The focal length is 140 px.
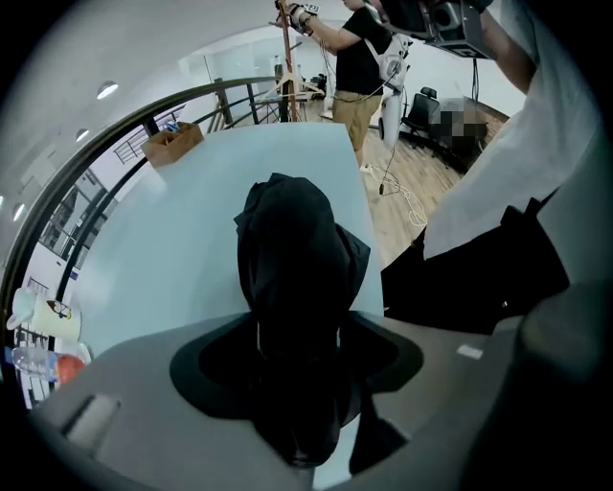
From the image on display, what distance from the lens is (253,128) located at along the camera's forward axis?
0.524 meters

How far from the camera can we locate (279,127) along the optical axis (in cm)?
51.7
